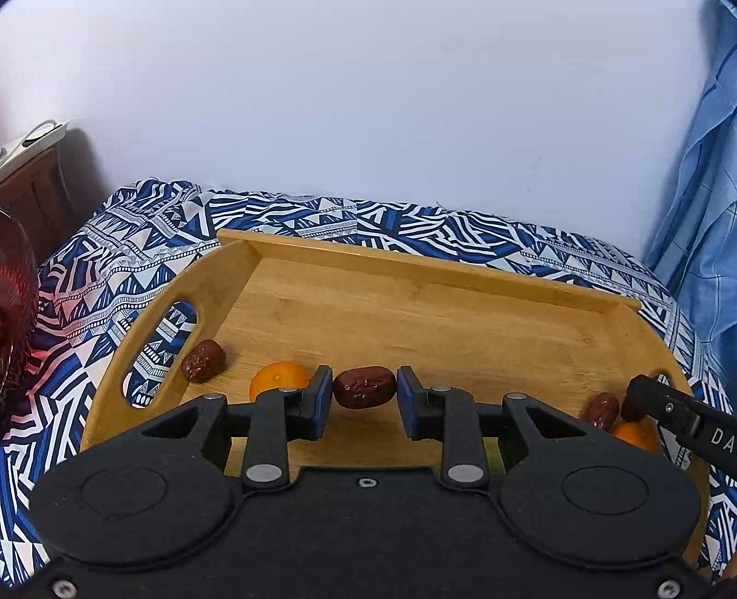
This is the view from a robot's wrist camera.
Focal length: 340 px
1. Compute the depth of the jujube at x=364, y=386 in camera coordinates. Report lengths in mm. Answer in JSON.
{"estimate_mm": 145}
2. farther from camera: point x=279, y=369 than point x=288, y=95? Answer in JSON.
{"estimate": false}
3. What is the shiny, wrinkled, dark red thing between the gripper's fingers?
A jujube
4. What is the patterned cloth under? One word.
Tray
5. please estimate depth for the wooden tray at x=414, y=276
Report lengths in mm. Answer in JSON.
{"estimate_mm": 257}
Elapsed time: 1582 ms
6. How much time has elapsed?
1582 ms
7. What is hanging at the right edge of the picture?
It is a light blue cloth.
